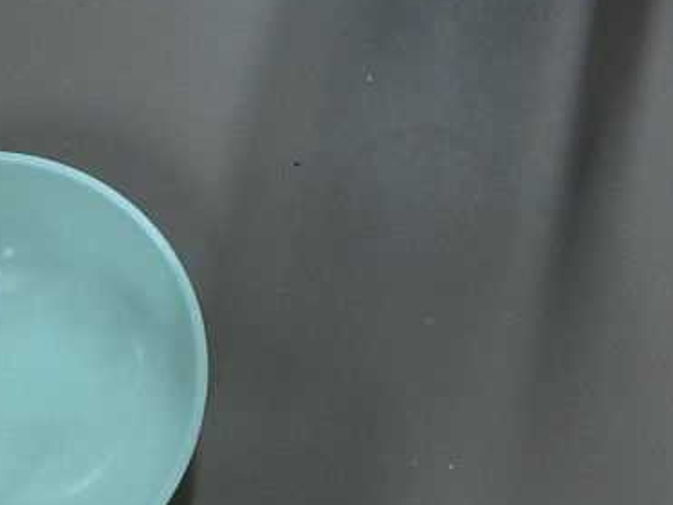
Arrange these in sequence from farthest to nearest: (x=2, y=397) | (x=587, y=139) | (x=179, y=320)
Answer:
(x=587, y=139), (x=2, y=397), (x=179, y=320)

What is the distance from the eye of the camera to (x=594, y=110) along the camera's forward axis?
1.053ft

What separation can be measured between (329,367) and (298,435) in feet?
0.088

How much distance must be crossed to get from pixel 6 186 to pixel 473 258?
0.530 ft

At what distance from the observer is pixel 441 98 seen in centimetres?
32.2

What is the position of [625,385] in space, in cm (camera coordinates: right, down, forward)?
(10.6, 4.9, 30.1)

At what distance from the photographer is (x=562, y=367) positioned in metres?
0.302

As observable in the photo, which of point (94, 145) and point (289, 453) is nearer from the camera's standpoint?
point (289, 453)

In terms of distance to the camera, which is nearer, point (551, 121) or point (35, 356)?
point (35, 356)

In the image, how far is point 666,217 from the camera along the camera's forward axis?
1.027 ft

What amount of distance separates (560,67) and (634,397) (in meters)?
0.130

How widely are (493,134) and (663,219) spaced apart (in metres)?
0.072

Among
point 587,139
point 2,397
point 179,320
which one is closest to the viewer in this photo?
point 179,320

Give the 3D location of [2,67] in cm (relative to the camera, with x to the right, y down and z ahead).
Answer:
(-12.5, -6.9, 32.5)

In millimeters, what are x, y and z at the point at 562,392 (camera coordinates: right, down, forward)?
(83, 51, 301)

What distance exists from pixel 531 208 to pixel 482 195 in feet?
0.063

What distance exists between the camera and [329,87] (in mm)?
323

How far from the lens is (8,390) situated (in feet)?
0.972

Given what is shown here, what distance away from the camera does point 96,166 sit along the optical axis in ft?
1.042

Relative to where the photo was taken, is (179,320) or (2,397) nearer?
(179,320)

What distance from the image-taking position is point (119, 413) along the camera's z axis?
0.295m

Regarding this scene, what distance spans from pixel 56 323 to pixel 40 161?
6.8 cm

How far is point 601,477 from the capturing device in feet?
0.967
